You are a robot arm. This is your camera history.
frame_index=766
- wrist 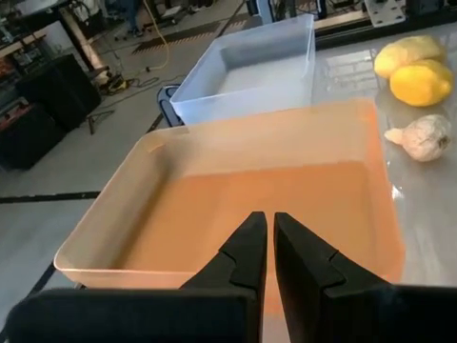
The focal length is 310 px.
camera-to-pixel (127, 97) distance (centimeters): 334
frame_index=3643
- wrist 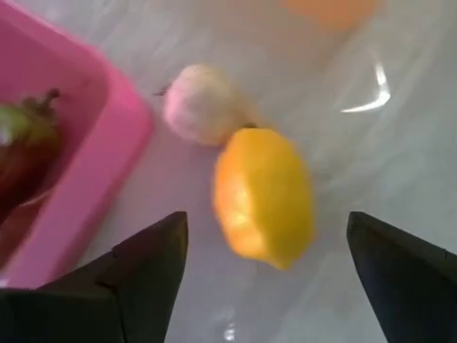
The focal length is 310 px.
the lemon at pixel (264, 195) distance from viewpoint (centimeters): 13
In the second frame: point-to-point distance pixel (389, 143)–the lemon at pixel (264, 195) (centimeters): 9
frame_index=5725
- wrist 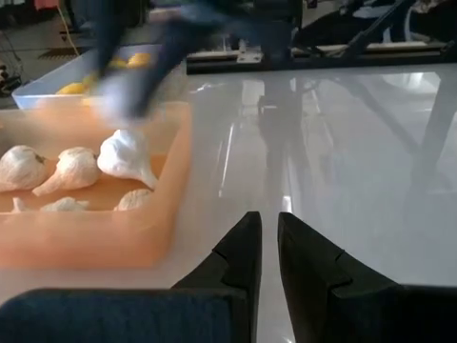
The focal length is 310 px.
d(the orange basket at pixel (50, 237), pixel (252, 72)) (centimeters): 49
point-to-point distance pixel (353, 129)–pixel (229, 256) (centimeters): 37
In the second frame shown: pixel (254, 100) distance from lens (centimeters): 18
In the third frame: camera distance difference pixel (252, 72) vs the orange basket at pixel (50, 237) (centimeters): 39
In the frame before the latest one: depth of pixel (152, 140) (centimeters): 19
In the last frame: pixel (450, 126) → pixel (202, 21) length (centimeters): 37
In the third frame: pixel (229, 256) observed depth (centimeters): 7
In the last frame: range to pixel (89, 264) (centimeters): 25
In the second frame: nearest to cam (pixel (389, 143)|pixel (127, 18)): pixel (389, 143)
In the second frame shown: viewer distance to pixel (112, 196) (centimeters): 19
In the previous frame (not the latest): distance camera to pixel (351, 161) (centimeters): 17
